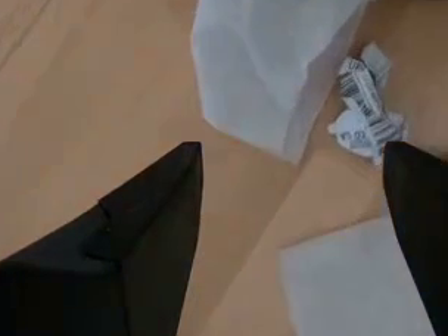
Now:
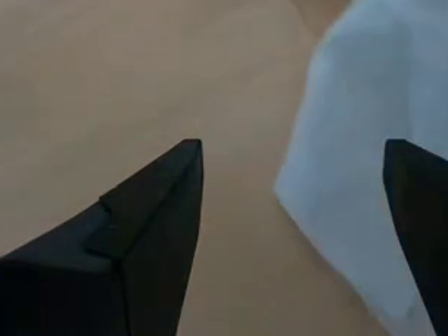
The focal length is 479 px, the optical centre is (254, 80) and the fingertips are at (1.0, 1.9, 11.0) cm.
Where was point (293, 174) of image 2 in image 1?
[210, 106]
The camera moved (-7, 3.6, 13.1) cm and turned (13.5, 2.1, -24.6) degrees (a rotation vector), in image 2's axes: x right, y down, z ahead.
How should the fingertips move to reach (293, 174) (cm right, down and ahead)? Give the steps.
In image 1: (210, 106)
Lens distortion: small
Corrected for the turn = (210, 106) rotated by (-13.5, -2.1, 24.6) degrees = (159, 194)
Parallax in x = 159 − 293 = -134 px
Pixels from centre = 159 − 254 = -95 px
Depth = (focal length × move right − pixels from centre × move ahead) ÷ parallax = (479 × (-7) − (-95) × 13.1) ÷ (-134) = (-3353 − (-1244.5)) ÷ (-134) = -2108.5 ÷ (-134) = 15.7 cm
Right of the camera = (x − centre x) × depth ÷ focal length = (293 − 254) × 15.7 ÷ 479 = 1.3 cm
Down from the camera = (y − centre y) × depth ÷ focal length = (174 − 80) × 15.7 ÷ 479 = 3.1 cm
Offset = (right, down, depth) − fingertips = (1.3, 3.1, 15.7) − (1.0, 1.9, 11.0) = (0.3, 1.2, 4.7) cm
Between the fingers? no
